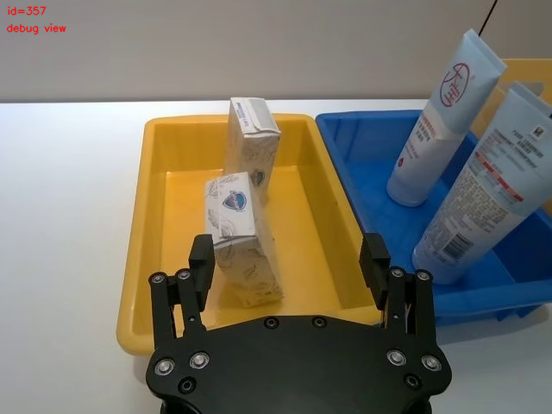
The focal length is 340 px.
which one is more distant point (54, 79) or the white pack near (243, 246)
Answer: Point (54, 79)
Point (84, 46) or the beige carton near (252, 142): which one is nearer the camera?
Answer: The beige carton near (252, 142)
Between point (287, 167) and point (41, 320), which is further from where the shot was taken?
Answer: Point (287, 167)
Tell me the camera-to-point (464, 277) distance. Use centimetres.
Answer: About 33.3 cm
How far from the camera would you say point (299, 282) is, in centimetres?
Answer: About 31.6 cm
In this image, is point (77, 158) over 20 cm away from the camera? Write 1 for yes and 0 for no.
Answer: 1
